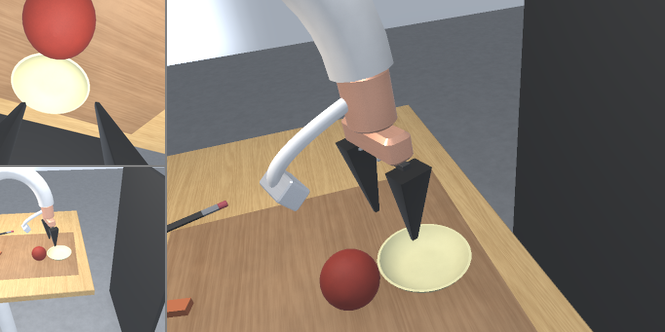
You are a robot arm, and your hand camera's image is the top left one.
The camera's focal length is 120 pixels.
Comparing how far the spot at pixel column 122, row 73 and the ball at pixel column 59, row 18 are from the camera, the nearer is the ball at pixel column 59, row 18.
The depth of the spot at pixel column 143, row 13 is 14.4 centimeters.
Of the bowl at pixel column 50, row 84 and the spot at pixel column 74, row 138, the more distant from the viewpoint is the spot at pixel column 74, row 138.
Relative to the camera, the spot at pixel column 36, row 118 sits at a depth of 25.3 centimeters.
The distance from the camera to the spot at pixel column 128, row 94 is 22.0 centimeters.
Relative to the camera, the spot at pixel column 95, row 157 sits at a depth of 57.5 centimeters.
